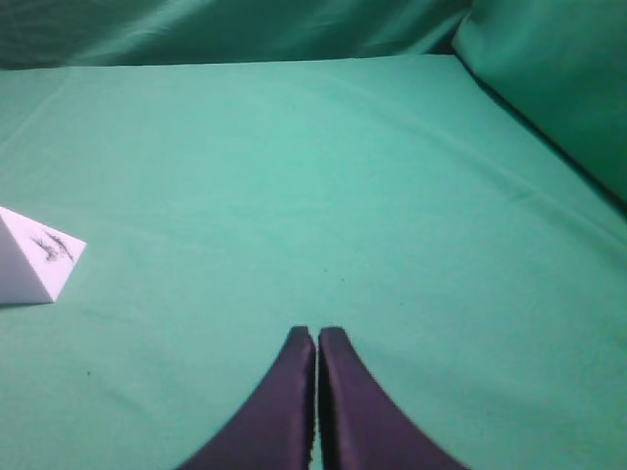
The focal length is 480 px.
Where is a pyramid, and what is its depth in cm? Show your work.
Pixel: (40, 257)
Opposite edges: (43, 225), (43, 303)
Apparent size = 303 − 225 = 78 px
True size ≈ 5.1 cm
Distance from the camera = focal length × true size / apparent size = 480 × 5.1 / 78 = 31.4 cm
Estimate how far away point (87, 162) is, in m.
0.456
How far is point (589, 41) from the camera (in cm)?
39.2
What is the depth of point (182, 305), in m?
0.304
